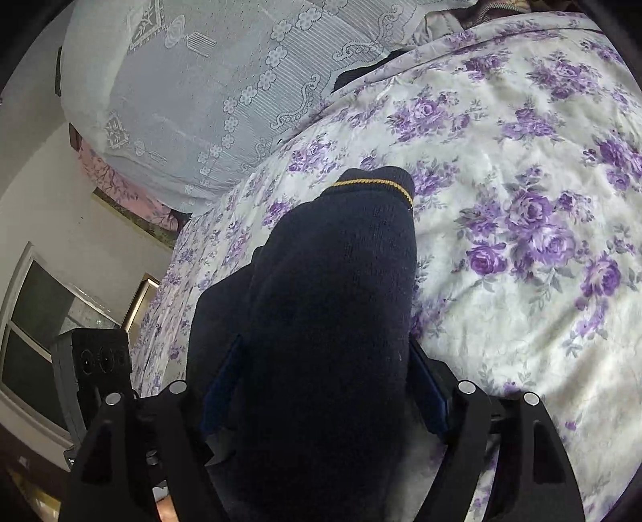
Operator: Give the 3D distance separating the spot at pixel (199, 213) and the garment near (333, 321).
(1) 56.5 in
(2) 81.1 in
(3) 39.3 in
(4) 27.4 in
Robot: 3
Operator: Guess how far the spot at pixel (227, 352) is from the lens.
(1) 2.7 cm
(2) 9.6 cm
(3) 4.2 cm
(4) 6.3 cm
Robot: 2
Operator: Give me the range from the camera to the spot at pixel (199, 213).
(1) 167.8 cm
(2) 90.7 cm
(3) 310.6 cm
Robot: 2
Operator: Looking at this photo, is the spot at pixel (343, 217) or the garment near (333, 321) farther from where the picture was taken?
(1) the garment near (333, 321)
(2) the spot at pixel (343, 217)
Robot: 2
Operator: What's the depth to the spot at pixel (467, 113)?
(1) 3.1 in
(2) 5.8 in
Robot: 2
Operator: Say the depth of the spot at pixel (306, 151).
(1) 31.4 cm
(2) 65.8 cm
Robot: 1
